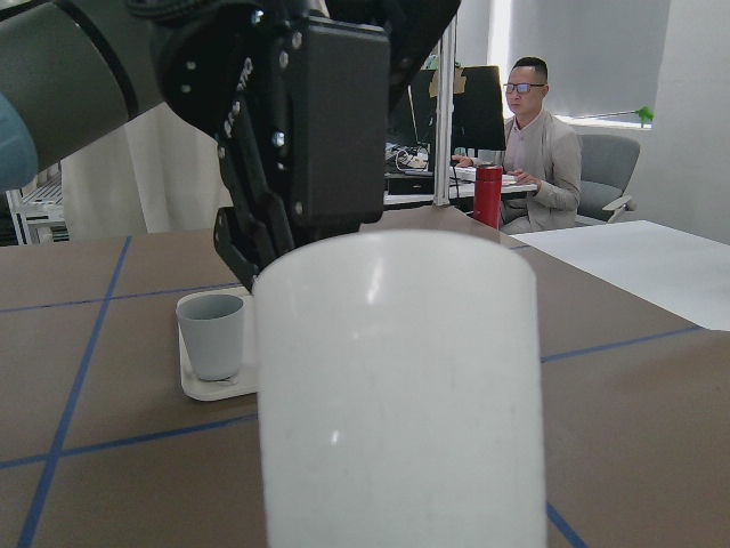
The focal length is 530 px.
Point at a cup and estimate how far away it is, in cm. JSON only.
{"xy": [209, 319], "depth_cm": 63.1}
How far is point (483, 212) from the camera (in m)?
1.305
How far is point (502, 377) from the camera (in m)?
0.127
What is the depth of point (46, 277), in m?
0.955
